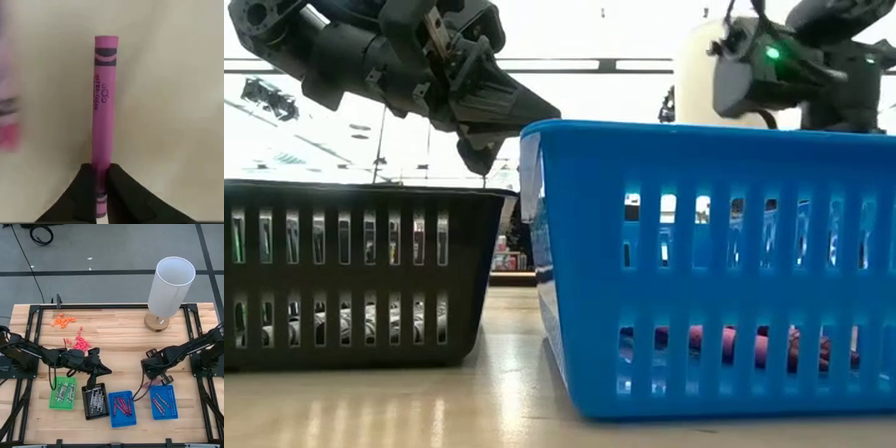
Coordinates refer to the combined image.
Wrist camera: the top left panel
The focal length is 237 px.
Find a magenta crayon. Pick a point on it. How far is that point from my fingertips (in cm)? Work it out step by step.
Where the fingertips would meet: pixel (103, 171), depth ≈ 10.9 cm
Magenta crayon: pixel (101, 102), depth ≈ 9.1 cm
Ahead = object depth − fingertip depth = 9.1 − 10.9 = -1.8 cm
Right of the fingertips ≈ -0.2 cm
Down from the fingertips ≈ -3.0 cm
Straight-line distance = √(ahead² + right² + down²) = √((-1.8)² + (-0.2)² + (-3.0)²) = 3.5 cm
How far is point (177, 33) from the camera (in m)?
0.099
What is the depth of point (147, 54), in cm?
10.0
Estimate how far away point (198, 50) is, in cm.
10.2
